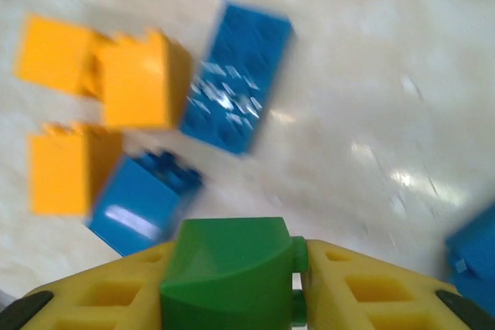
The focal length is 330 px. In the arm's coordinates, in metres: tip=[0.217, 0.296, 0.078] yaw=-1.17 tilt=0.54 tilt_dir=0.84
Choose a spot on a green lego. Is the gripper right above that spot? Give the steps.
Green lego: at (226, 258)
Where the gripper would land: (244, 257)
Gap right in the image ≈ 0.000 m
Gap up in the image ≈ 0.005 m
Image right, in the arm's axes = (cos(yaw), sin(yaw)) = (cos(-1.17), sin(-1.17)) = (0.390, -0.921)
Image up, in the arm's axes = (-sin(yaw), cos(yaw)) = (0.921, 0.390)
Move = gap right × image right + gap up × image up = 0.000 × (0.390, -0.921) + 0.005 × (0.921, 0.390) = (0.005, 0.002) m
New position = tip + move = (0.217, 0.296) + (0.005, 0.002) = (0.222, 0.298) m
Distance to move = √(0.005² + 0.002²) = 0.005 m
Lined up (within 0.02 m)? 0.005 < 0.02, so yes
